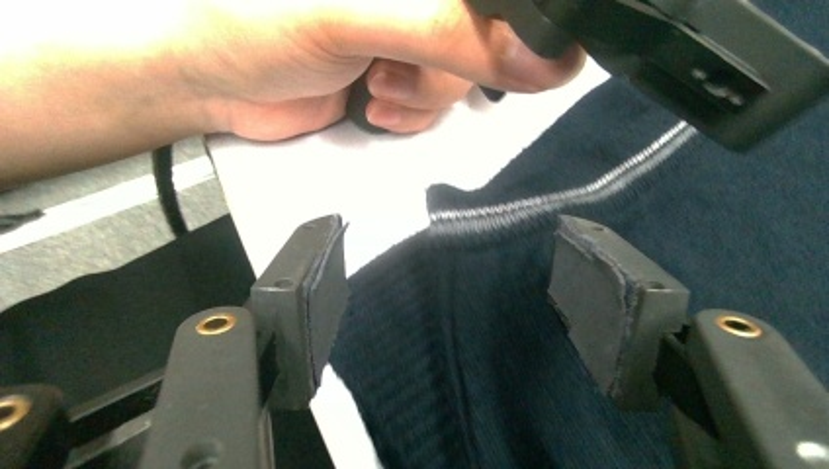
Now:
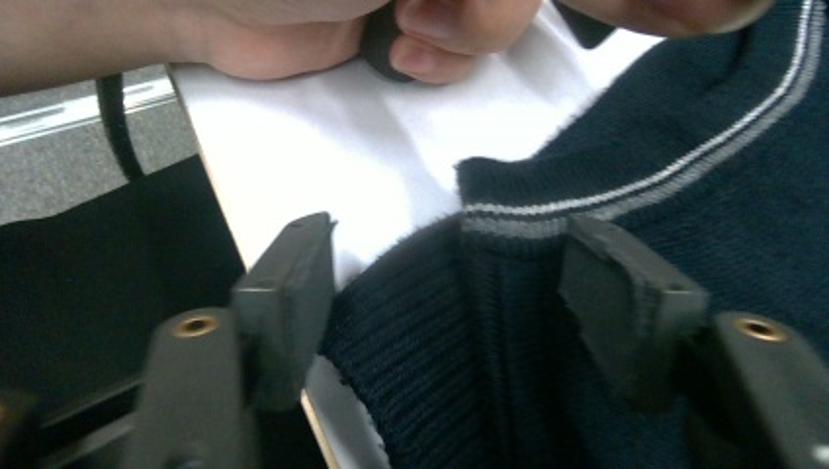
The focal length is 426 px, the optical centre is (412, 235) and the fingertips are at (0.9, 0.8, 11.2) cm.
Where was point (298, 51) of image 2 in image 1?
[297, 118]
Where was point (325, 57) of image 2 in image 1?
[319, 120]
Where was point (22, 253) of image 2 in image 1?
[90, 298]
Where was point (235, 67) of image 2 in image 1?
[252, 132]
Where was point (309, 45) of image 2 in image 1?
[306, 113]
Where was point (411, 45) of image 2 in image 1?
[382, 106]
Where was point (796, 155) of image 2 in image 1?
[704, 166]
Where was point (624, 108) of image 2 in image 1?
[563, 140]
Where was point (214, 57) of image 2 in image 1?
[235, 127]
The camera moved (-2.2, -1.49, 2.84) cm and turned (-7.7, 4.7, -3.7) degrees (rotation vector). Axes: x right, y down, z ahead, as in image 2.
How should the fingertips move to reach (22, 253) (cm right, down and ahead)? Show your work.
Same point in image 1: (90, 298)
Lens distortion: small
Without the rotation = (90, 298) rotated by (7.7, -4.7, 3.7) degrees = (32, 219)
Shift in y = 219 - 253 = -34 px
Pixels from centre = 219 - 235 = -16 px
Depth = (focal length * move down - pixels from centre * move ahead) / shift = (426 * (-1.49) - (-16) * 2.84) / (-34) = (-634.74 - (-45.44)) / (-34) = -589.3 / (-34) = 17.3 cm
Right of the camera ~ -16.0 cm
Down from the camera ~ 0.7 cm
Offset = (right, down, depth) - fingertips = (-16.0, 0.7, 17.3) - (0.9, 0.8, 11.2) = (-16.9, -0.1, 6.1) cm
Between the fingers? no
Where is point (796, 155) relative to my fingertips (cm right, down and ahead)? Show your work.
Same point in image 1: (704, 166)
Lens distortion: small
Without the rotation = (704, 166) rotated by (7.7, -4.7, 3.7) degrees = (668, 129)
Shift in x = 668 - 796 = -128 px
Pixels from centre = 668 - 412 = 256 px
Depth = (focal length * move right - pixels from centre * move ahead) / shift = (426 * (-2.2) - 256 * 2.84) / (-128) = (-937.2 - 727.04) / (-128) = -1664.24 / (-128) = 13.0 cm
Right of the camera ~ 11.9 cm
Down from the camera ~ -2.5 cm
Offset = (right, down, depth) - fingertips = (11.9, -2.5, 13.0) - (0.9, 0.8, 11.2) = (11.0, -3.3, 1.8) cm
Between the fingers? no
